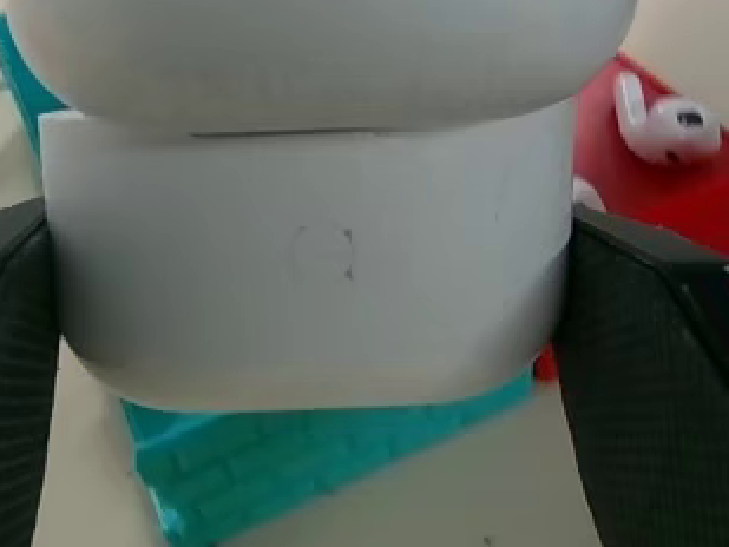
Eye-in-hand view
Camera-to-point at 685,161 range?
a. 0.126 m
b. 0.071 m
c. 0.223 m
c.
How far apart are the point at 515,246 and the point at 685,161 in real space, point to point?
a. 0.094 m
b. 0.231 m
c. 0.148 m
c.
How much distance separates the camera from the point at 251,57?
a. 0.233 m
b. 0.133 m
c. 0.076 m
c.
